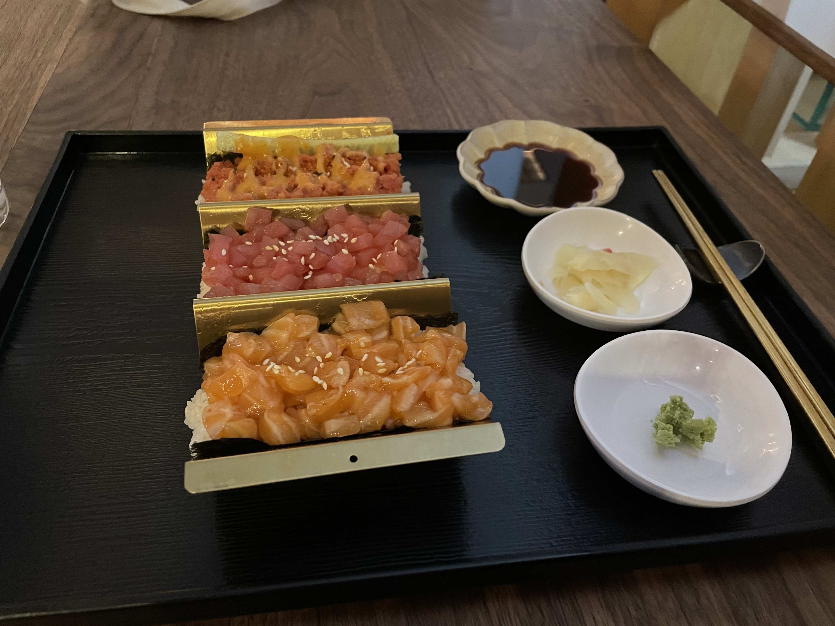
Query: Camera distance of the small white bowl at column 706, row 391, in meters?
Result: 0.335
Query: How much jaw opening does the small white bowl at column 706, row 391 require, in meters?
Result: 0.097
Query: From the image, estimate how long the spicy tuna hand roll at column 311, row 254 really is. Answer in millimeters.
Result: 102
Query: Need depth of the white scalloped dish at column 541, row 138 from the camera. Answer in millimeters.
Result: 454
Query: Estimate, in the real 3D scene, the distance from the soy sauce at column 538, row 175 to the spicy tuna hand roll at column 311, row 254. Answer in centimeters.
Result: 15.4
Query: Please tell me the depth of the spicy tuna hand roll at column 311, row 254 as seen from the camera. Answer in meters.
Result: 0.349
